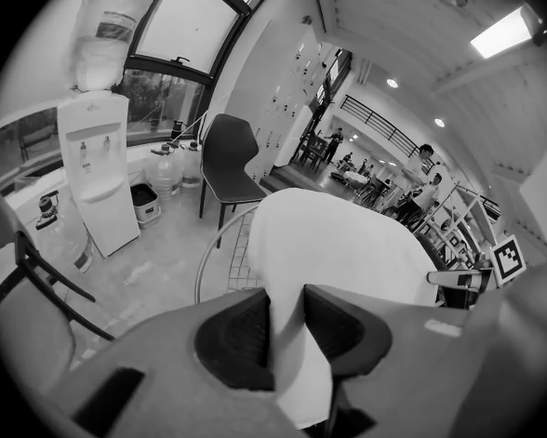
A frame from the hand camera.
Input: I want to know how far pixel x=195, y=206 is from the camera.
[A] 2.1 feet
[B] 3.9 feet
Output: B
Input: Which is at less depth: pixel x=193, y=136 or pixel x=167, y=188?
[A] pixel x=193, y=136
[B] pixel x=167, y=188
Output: B
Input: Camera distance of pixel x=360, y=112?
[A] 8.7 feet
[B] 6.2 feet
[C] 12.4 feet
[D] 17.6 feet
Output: C
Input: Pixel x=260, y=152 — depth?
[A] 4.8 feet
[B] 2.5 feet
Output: A
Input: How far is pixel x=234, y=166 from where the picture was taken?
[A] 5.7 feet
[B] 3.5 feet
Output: B
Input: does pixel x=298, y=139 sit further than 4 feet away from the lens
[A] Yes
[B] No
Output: A
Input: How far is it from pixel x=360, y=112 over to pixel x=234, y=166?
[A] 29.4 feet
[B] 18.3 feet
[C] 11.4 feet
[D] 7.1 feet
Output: B
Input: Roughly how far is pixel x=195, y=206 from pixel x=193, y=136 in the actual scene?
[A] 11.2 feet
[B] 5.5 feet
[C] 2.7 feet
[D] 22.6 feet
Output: C
